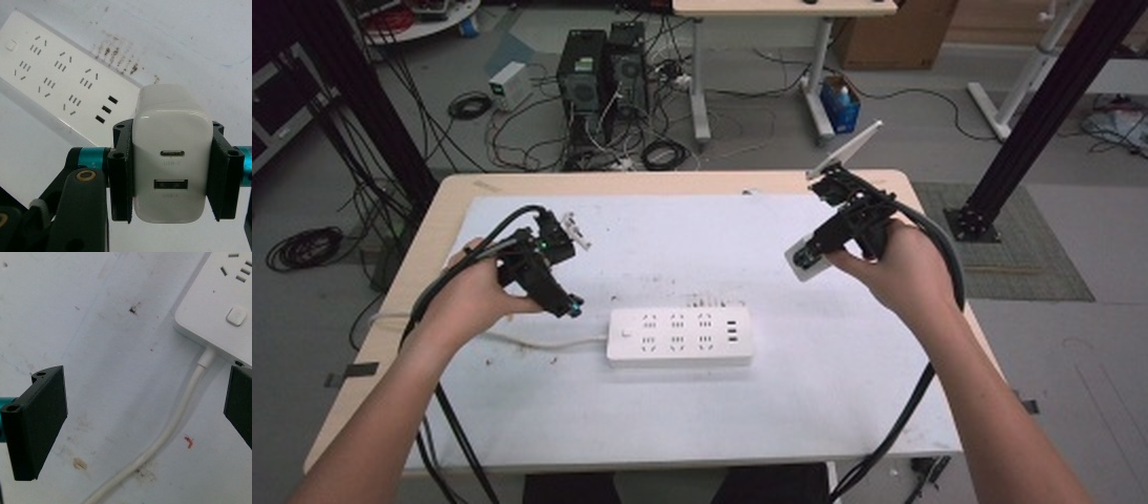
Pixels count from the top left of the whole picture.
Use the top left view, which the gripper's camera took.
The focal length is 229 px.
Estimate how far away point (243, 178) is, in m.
0.083
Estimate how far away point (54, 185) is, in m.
0.075
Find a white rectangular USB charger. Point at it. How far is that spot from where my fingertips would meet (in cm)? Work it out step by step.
Where the fingertips would meet: at (160, 139), depth: about 11.2 cm
White rectangular USB charger: at (171, 157), depth: about 9.0 cm
Ahead = object depth - fingertip depth = 9.0 - 11.2 = -2.2 cm
Right of the fingertips: about 0.3 cm
Down from the fingertips: about 0.6 cm
Distance = sqrt(ahead^2 + right^2 + down^2) = sqrt((-2.2)^2 + 0.3^2 + 0.6^2) = 2.3 cm
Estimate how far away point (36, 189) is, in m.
0.311
